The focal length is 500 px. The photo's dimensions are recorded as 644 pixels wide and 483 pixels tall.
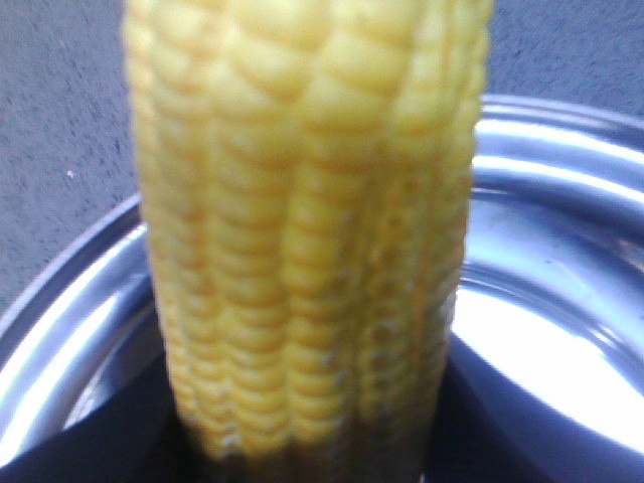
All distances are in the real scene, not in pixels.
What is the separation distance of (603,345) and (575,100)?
158 mm

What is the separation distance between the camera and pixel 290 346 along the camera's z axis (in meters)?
0.071

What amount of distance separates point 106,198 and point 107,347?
0.497ft

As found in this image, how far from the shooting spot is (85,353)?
0.132 meters

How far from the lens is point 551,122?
0.433 ft

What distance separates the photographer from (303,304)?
2.65 inches

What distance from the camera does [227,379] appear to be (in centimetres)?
7.5

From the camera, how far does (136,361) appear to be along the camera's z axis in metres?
0.141

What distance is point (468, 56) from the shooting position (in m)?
0.064

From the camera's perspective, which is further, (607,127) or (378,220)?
(607,127)

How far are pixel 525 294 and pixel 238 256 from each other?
13.2cm

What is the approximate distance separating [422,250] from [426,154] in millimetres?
15

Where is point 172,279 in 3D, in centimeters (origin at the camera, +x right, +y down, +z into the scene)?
(-2.0, 0.9, 7.3)

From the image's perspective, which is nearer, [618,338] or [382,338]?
[382,338]

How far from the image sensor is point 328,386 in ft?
0.244

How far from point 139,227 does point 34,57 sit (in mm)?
249

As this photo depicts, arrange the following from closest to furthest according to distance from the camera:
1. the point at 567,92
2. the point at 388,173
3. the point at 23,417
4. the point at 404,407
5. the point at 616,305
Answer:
the point at 388,173
the point at 404,407
the point at 23,417
the point at 616,305
the point at 567,92

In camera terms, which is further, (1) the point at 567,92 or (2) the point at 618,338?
(1) the point at 567,92

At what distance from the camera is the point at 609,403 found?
0.153 meters

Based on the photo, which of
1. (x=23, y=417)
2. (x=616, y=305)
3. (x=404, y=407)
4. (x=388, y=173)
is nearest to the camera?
(x=388, y=173)

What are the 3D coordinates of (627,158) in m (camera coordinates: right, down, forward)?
(0.081, -0.016, 0.126)

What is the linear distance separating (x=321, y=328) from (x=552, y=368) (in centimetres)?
12.2

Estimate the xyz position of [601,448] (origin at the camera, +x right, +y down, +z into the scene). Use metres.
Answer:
(0.038, 0.030, 0.065)
